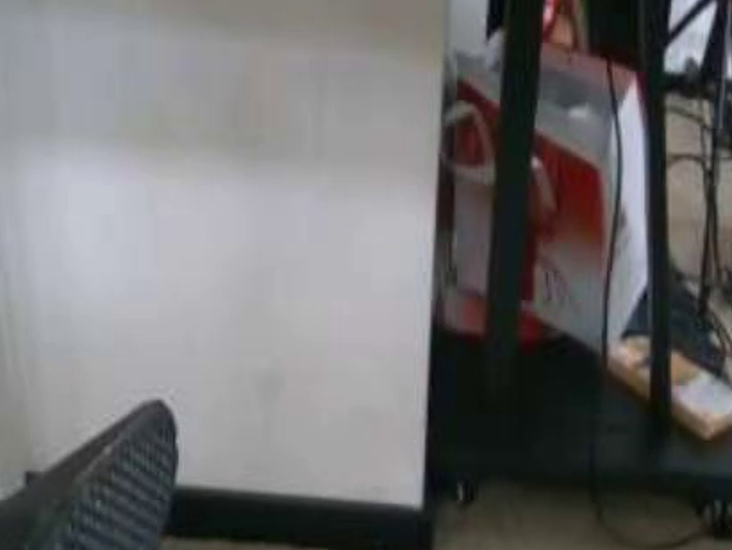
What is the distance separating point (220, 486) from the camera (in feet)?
3.181

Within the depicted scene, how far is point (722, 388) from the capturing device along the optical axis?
1.076m

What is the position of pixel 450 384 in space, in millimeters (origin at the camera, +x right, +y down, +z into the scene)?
(114, 107, 1099)

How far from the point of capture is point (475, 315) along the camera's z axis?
1.175 metres

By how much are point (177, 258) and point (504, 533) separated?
437 millimetres

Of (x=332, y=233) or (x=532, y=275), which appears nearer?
(x=332, y=233)

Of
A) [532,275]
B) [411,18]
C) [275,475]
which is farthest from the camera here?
[532,275]

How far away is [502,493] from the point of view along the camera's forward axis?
1057mm

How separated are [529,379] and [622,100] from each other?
29.0cm

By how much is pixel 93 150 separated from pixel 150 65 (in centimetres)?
8.9

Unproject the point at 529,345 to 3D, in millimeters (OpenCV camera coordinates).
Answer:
(231, 75, 1178)

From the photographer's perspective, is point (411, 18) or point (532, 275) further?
point (532, 275)

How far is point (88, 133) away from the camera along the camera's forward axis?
2.840 feet

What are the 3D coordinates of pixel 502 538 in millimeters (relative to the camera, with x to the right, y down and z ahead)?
(164, 233, 996)

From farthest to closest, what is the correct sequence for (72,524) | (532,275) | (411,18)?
(532,275) → (411,18) → (72,524)

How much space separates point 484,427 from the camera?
40.34 inches

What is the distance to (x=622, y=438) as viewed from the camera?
1022mm

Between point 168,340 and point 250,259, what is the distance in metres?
0.113

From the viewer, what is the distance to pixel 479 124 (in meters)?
1.031

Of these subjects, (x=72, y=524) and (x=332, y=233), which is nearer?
(x=72, y=524)

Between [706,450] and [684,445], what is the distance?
1.02 inches

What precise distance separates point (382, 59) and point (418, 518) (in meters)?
0.380

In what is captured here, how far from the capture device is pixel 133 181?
2.872 ft
